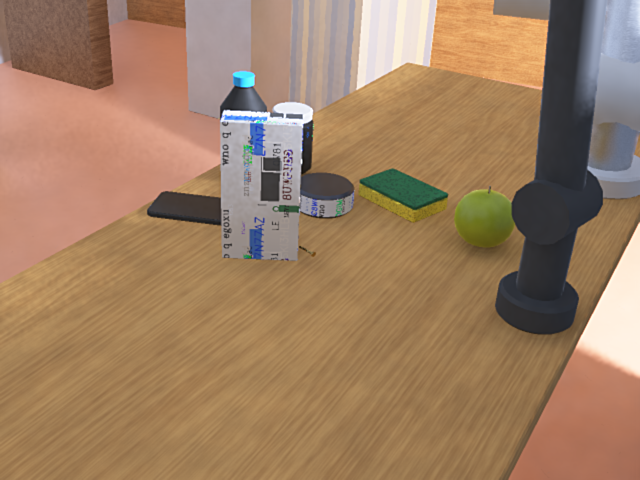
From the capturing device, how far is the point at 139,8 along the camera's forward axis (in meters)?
4.40

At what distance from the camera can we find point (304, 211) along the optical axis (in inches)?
43.35

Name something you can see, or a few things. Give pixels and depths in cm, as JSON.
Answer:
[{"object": "phone", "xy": [186, 208], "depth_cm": 109.0}, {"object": "can", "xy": [326, 195], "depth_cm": 108.5}]

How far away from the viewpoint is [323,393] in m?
0.78

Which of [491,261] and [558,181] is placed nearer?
[558,181]

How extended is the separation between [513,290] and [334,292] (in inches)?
8.06

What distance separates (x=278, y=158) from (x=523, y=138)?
0.63 meters

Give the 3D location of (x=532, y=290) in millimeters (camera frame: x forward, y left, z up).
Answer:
(877, -234, -56)

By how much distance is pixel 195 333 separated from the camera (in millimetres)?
854

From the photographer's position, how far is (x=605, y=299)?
2.13 meters

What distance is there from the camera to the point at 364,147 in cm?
133.3

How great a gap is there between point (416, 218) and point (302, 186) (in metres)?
0.16

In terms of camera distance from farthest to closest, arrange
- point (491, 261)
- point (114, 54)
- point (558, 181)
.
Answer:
point (114, 54) > point (491, 261) > point (558, 181)

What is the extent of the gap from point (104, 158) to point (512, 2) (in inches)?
71.62

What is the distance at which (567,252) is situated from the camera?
2.803 feet

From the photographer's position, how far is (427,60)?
9.093 ft

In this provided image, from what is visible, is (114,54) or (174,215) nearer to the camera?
(174,215)

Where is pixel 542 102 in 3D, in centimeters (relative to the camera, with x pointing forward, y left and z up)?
(80.2, -22.4, 13.8)
